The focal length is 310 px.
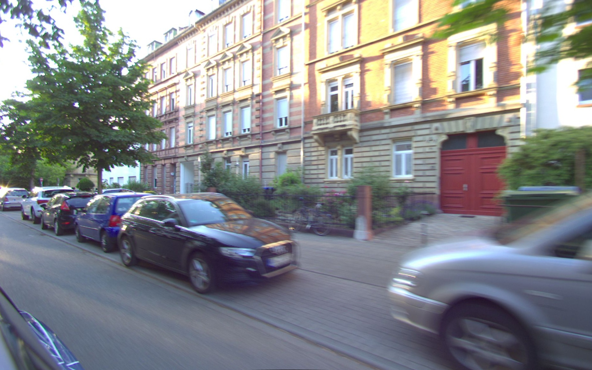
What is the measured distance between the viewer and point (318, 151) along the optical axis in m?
18.3

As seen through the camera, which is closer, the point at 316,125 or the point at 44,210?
the point at 44,210

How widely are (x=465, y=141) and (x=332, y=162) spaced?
23.3 feet

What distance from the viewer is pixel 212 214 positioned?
660cm

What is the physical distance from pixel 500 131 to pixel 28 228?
20.1 m

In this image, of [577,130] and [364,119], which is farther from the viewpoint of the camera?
[364,119]

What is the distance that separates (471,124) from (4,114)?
33233 mm

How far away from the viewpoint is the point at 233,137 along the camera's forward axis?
77.5ft

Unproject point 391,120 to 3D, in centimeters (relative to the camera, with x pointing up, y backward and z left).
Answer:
(309, -1538, -498)

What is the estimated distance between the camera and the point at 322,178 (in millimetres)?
18094

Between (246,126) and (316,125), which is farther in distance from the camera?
(246,126)

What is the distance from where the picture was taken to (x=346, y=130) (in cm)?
1654

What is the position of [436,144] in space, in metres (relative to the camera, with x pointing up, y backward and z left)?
(1.74, -13.96, -6.57)

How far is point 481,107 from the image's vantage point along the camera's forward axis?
12773 millimetres

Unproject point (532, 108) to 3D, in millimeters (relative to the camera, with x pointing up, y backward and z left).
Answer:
(2781, -11740, -9216)

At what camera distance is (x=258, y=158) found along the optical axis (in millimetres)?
21650

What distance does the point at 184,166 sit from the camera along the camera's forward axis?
1168 inches

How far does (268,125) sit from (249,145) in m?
2.20

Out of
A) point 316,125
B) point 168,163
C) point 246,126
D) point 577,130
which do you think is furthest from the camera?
point 168,163

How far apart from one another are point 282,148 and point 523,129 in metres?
12.8

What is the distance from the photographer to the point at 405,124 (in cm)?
1483

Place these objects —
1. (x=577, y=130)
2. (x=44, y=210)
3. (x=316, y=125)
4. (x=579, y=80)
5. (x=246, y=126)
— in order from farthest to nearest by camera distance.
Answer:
(x=246, y=126) > (x=316, y=125) > (x=44, y=210) > (x=577, y=130) > (x=579, y=80)

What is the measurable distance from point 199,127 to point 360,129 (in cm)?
1601
